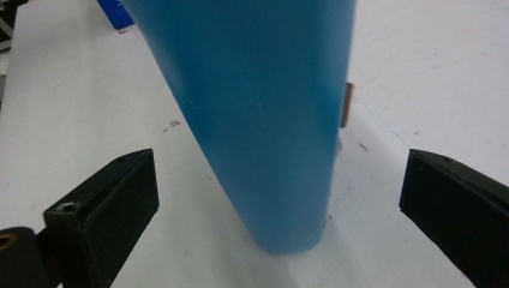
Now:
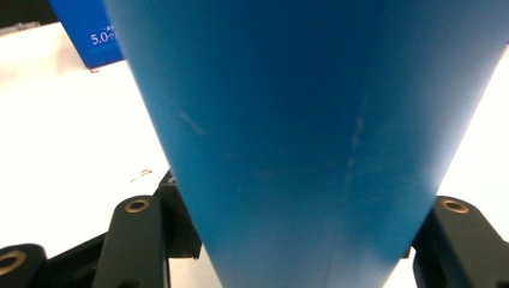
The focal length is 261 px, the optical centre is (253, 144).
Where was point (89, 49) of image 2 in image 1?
[115, 11]
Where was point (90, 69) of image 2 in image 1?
[118, 29]
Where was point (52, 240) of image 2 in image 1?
hidden
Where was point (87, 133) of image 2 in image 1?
[123, 91]
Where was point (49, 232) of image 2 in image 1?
hidden
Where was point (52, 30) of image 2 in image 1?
out of view
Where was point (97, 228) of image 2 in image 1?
hidden
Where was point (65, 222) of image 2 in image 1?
hidden
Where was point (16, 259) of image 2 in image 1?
on the gripper
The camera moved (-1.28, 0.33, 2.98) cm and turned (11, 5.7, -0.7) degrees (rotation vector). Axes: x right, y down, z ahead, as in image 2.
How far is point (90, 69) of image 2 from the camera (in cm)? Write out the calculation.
Same point in image 1: (118, 29)
Lens distortion: small
Corrected for the turn = (118, 29) rotated by (-11, -5.7, 0.7) degrees = (95, 78)
Shift in y = 78 - 69 = 9 px, too small to triangulate
Depth by eye ≈ 30.0 cm
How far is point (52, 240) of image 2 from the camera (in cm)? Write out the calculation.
Same point in image 1: hidden, so can't triangulate
Depth by eye ≈ 15.0 cm
